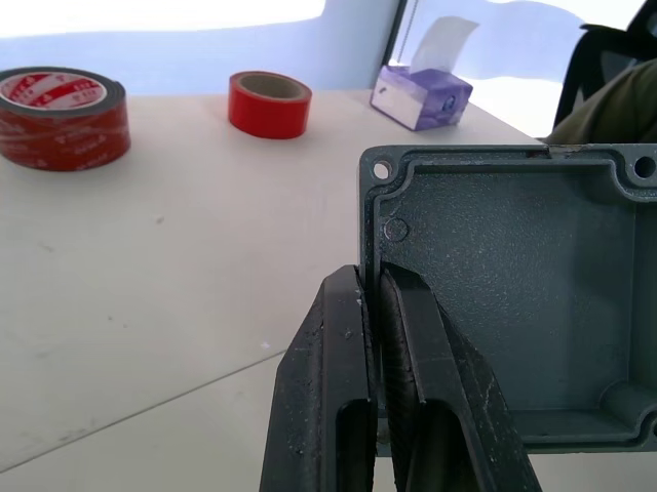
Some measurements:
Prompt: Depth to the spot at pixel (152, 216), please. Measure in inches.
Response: 12.7

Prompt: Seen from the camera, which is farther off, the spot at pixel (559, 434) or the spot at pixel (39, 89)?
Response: spot at pixel (39, 89)

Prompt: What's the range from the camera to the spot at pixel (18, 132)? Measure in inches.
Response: 12.8

